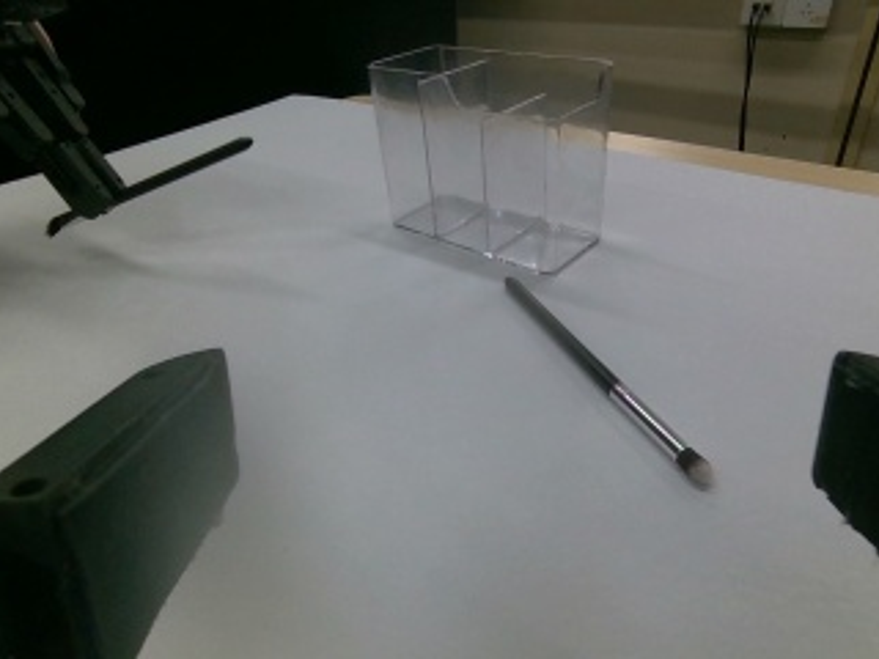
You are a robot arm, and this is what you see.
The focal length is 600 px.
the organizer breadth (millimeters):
134
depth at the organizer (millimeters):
295
